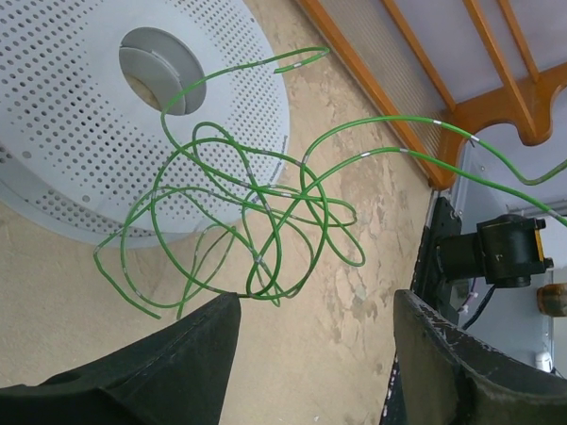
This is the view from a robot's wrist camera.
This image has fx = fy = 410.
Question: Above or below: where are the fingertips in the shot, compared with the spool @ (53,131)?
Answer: Below.

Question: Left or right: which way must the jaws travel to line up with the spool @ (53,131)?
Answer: Left.

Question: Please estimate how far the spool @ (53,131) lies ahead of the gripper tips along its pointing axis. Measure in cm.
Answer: Roughly 8.3 centimetres.

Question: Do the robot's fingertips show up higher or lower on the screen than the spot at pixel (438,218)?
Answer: Lower.

